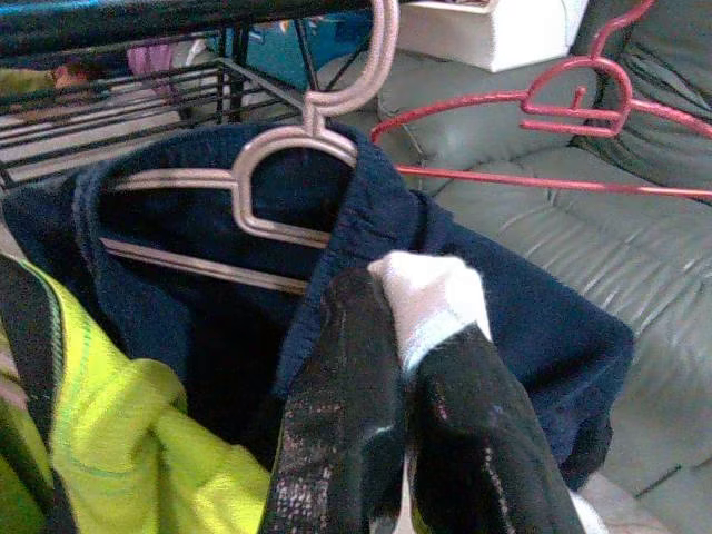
Is point (639, 225) farther from the camera than point (172, 260), or is it the other way around?
[1] point (172, 260)
[2] point (639, 225)
Answer: 2
How much further from the camera does point (631, 495) appear to be than point (397, 201)?
[1] 0.309 m
[2] 0.171 m
[3] 0.557 m
Answer: 3
Of point (43, 38) and point (565, 296), which one is farther from the camera?
[1] point (43, 38)
[2] point (565, 296)
Answer: 2
What's the camera depth reading for point (39, 40)?
[1] 0.116 m
[2] 0.220 m
[3] 0.420 m
[4] 0.800 m
Answer: 1
Based on this photo, what's the distance between point (172, 260) and point (39, 40)?
[1] 0.033 m
[2] 0.016 m
[3] 0.143 m
[4] 0.069 m
Answer: 3
